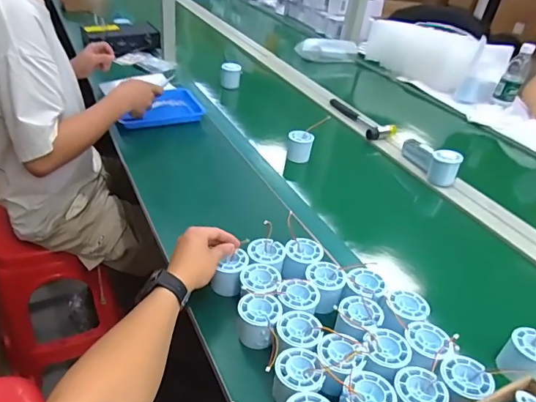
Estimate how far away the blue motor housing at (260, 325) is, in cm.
56.3
